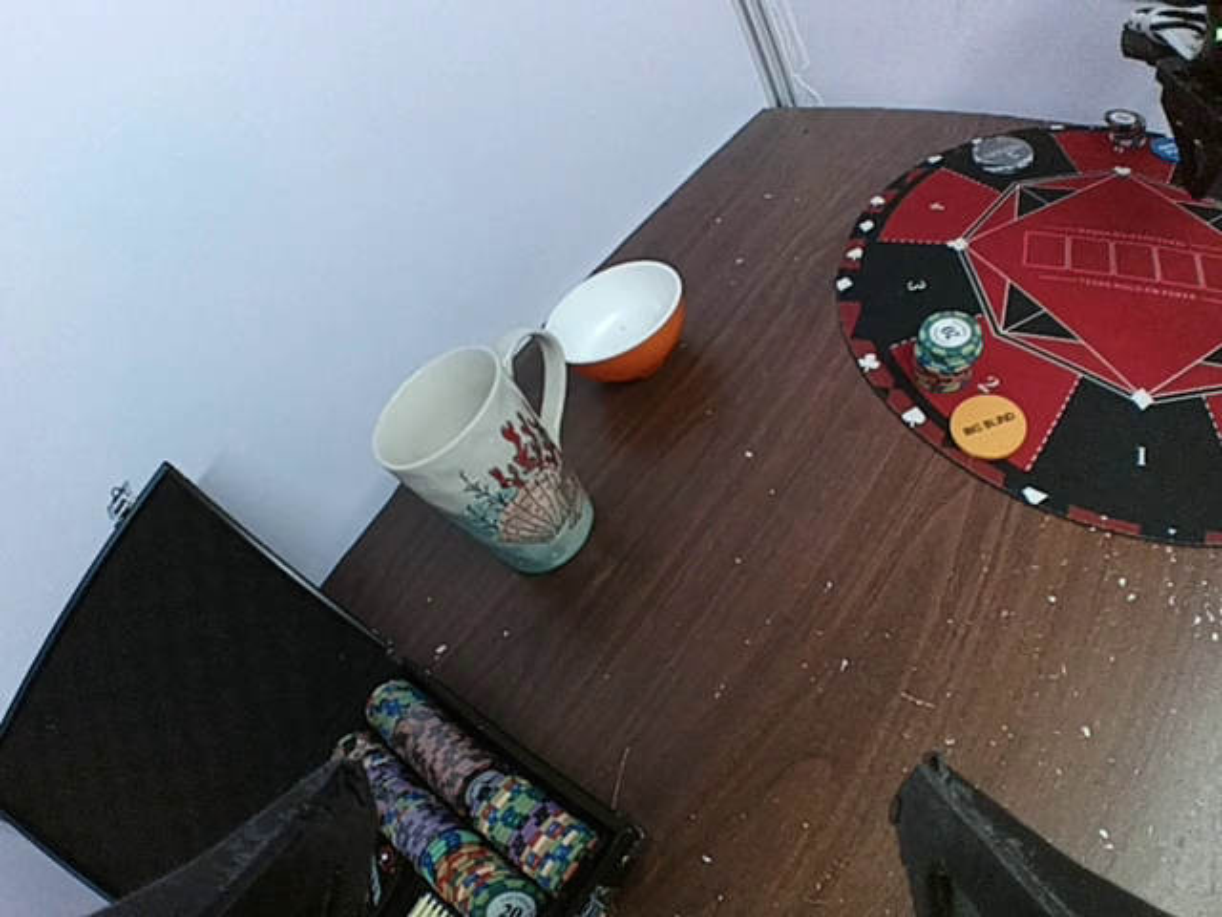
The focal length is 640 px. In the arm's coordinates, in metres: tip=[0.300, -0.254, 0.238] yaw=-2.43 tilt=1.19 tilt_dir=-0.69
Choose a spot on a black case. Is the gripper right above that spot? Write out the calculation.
Black case: pixel (197, 677)
Going straight down, the gripper lands at: (831, 883)
Offset right in the picture ≈ -0.359 m
Offset up in the picture ≈ 0.104 m
Picture right, in the arm's axes = (cos(yaw), sin(yaw)) = (cos(-2.43), sin(-2.43)) = (-0.757, -0.653)
Picture up, in the arm's axes = (-sin(yaw), cos(yaw)) = (0.653, -0.757)
Move = offset right × picture right + offset up × picture up = -0.359 × (-0.757, -0.653) + 0.104 × (0.653, -0.757) = (0.340, 0.156) m
New position = tip + move = (0.300, -0.254) + (0.340, 0.156) = (0.640, -0.098) m
Length of the move = √(0.340² + 0.156²) = 0.374 m
Lined up (within 0.02 m)? 0.374 ≥ 0.02, so no
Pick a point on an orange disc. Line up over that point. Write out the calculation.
Orange disc: pixel (986, 425)
Going straight down, the gripper lands at: (831, 883)
Offset right in the picture ≈ 0.139 m
Offset up in the picture ≈ 0.234 m
Picture right, in the arm's axes = (cos(yaw), sin(yaw)) = (cos(-2.43), sin(-2.43)) = (-0.757, -0.653)
Picture up, in the arm's axes = (-sin(yaw), cos(yaw)) = (0.653, -0.757)
Move = offset right × picture right + offset up × picture up = 0.139 × (-0.757, -0.653) + 0.234 × (0.653, -0.757) = (0.048, -0.268) m
New position = tip + move = (0.300, -0.254) + (0.048, -0.268) = (0.348, -0.522) m
Length of the move = √(0.048² + (-0.268)²) = 0.272 m
Already lined up (within 0.02 m)? 0.272 ≥ 0.02, so no
